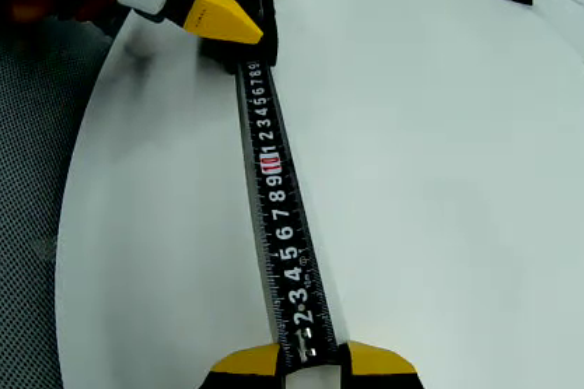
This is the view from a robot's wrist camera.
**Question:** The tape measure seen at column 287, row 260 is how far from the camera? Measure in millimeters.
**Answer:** 120 mm or so.

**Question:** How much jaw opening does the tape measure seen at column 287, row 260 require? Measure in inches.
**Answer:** The tape measure seen at column 287, row 260: about 0.9 in.

